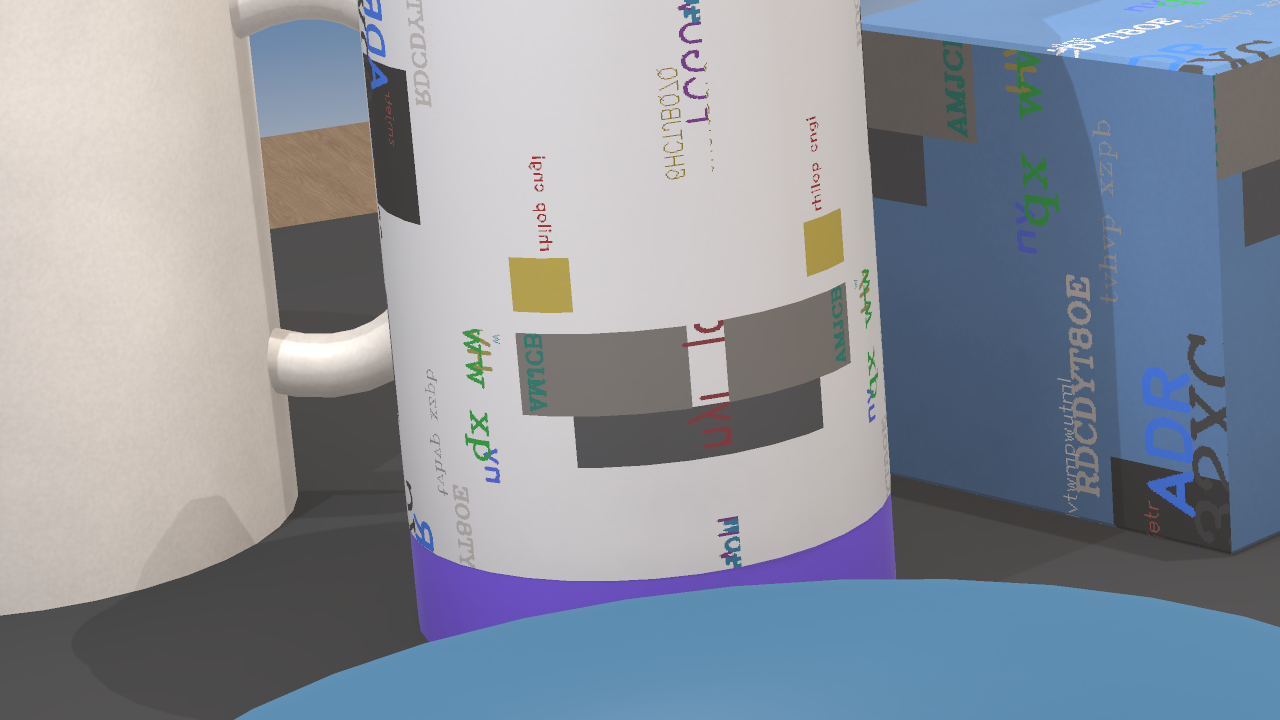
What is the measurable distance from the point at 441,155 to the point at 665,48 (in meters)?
0.04

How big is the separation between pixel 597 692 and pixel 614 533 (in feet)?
0.11

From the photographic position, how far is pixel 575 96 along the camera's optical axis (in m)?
0.54

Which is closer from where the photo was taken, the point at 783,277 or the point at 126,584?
the point at 783,277

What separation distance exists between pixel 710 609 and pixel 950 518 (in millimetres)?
86

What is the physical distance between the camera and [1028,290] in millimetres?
605

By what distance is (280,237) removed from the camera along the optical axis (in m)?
0.81

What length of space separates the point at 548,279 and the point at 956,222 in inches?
3.59

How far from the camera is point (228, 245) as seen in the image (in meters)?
0.62

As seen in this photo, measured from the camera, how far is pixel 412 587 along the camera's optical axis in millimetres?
604

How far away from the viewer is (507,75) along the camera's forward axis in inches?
21.14

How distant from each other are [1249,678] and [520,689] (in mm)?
92

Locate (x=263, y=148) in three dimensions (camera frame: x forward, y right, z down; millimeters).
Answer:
(5082, -467, -262)

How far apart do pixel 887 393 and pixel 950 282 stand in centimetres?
2.5

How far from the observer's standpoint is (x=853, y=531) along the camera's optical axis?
0.57m

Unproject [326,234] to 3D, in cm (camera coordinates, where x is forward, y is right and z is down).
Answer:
(81.2, -6.2, -2.5)

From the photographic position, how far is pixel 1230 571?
0.58 meters

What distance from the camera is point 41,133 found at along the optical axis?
0.59 m

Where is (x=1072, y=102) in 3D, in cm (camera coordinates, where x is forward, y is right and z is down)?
(58.9, 6.2, -3.7)

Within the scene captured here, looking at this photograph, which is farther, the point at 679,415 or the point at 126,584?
the point at 126,584
